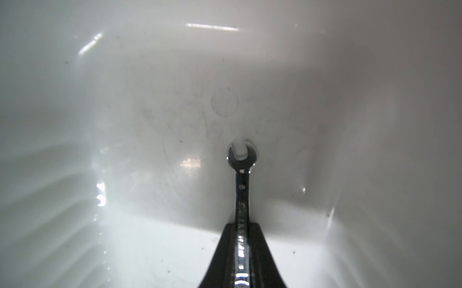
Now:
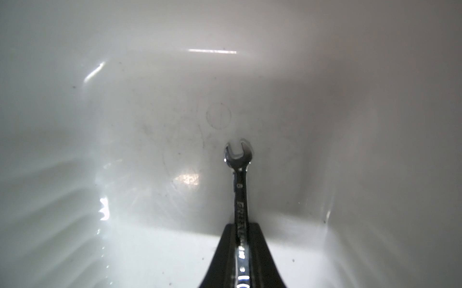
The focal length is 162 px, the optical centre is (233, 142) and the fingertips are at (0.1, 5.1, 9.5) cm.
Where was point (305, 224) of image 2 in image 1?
[308, 217]
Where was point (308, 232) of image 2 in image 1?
[310, 225]
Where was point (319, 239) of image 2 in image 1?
[321, 233]
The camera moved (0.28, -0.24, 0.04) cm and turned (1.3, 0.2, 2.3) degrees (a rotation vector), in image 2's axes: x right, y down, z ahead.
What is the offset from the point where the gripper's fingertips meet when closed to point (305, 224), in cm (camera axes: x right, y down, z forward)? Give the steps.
Match in image 1: (308, 217)
Lens distortion: small
With the camera's turn undone = (308, 217) rotated by (-1.3, -0.2, -2.3) degrees = (311, 218)
Parallax in x = 311 - 305 = 6 px, too small to triangulate
Depth: about 7.8 cm
Right of the camera: about 3.4 cm
Down from the camera: about 3.7 cm
From the fingertips = (right, down, depth) - fingertips = (3.4, 3.7, 7.8) - (0.1, 5.1, 9.5) = (3.3, -1.4, -1.7) cm
Between the fingers? no
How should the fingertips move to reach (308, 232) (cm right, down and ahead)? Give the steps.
Match in image 1: (310, 225)
Lens distortion: small
With the camera's turn undone = (310, 225) rotated by (-1.3, -0.2, -2.3) degrees = (314, 226)
Parallax in x = 314 - 308 = 6 px, too small to triangulate
Depth: about 7.9 cm
Right of the camera: about 3.7 cm
Down from the camera: about 4.1 cm
From the fingertips = (right, down, depth) - fingertips = (3.7, 4.1, 7.9) - (0.1, 5.1, 9.5) = (3.6, -1.0, -1.6) cm
Between the fingers? maybe
